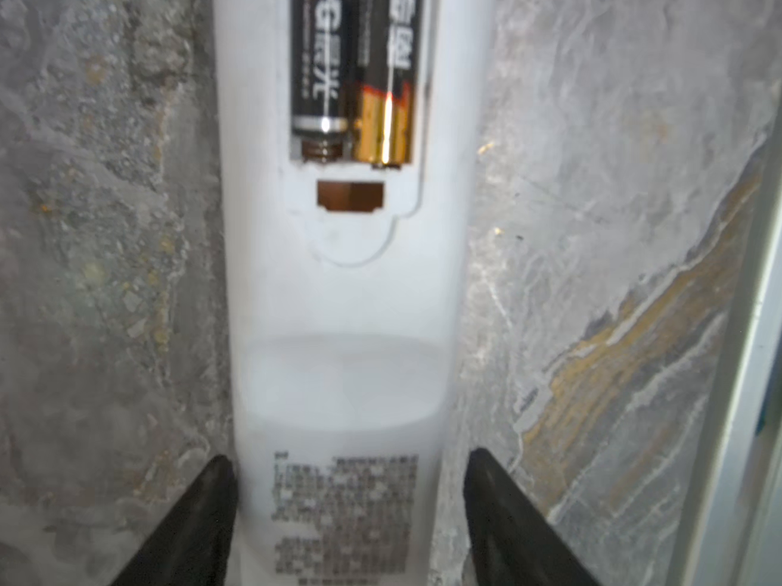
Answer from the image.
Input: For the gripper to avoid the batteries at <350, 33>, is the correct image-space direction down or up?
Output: Down.
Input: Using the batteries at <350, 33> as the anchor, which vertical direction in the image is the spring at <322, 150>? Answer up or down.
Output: Down.
